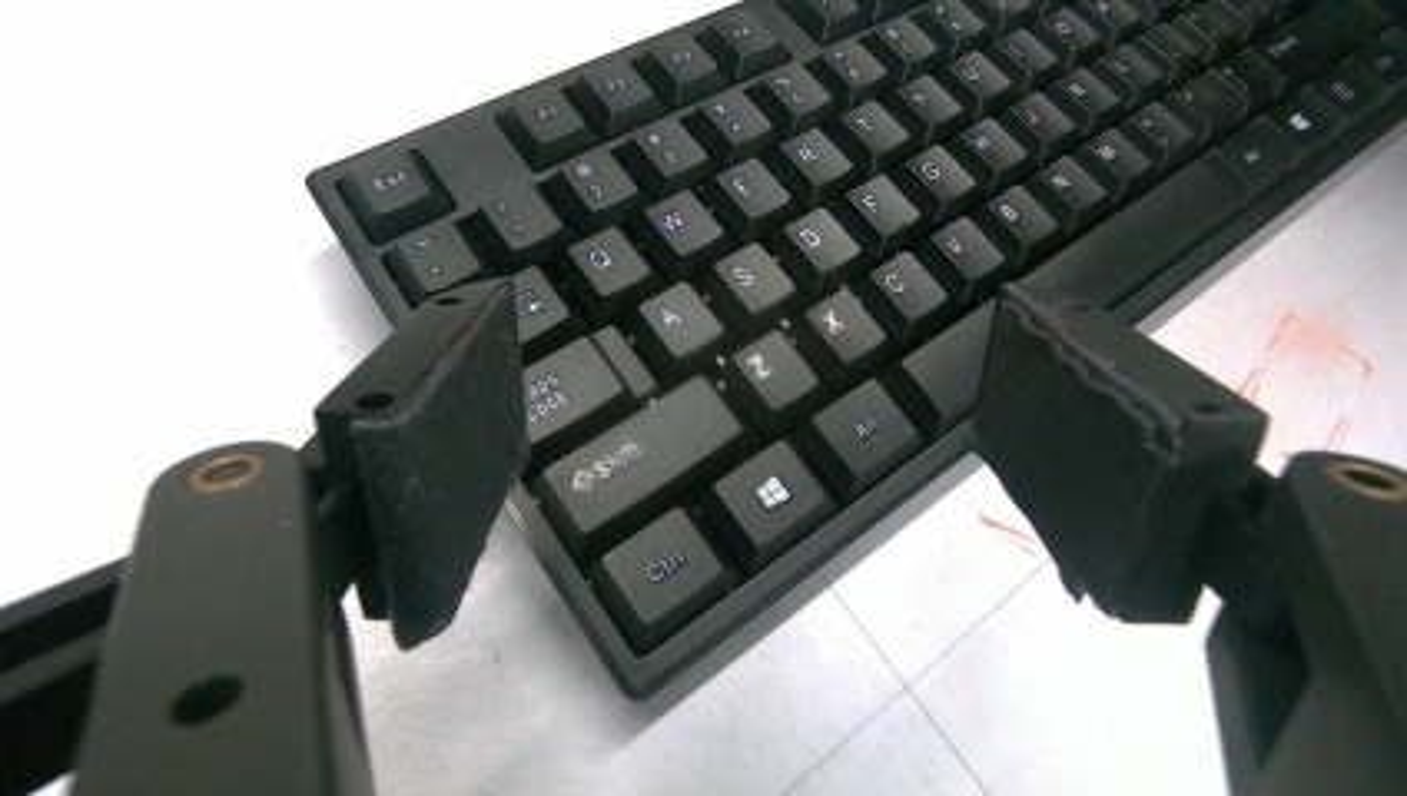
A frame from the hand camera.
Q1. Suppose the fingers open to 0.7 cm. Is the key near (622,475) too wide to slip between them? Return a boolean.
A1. true

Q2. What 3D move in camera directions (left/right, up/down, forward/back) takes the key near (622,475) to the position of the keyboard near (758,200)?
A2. right: 2.7 cm, up: 5.8 cm, forward: 2.9 cm

